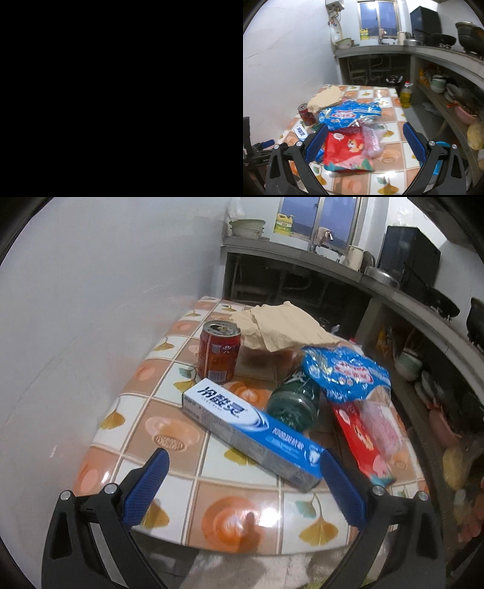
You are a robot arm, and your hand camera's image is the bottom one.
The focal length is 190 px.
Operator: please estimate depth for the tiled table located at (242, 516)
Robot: 6.7 inches.
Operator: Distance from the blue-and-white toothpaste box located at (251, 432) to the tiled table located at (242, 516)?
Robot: 3.8 inches.
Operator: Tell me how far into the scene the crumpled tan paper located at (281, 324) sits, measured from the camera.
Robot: 11.1 inches.
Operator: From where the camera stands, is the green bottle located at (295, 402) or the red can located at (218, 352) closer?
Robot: The green bottle.
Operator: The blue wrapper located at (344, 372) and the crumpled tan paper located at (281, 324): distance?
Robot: 5.0 inches.
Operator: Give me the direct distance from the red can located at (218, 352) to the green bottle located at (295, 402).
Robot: 5.1 inches.
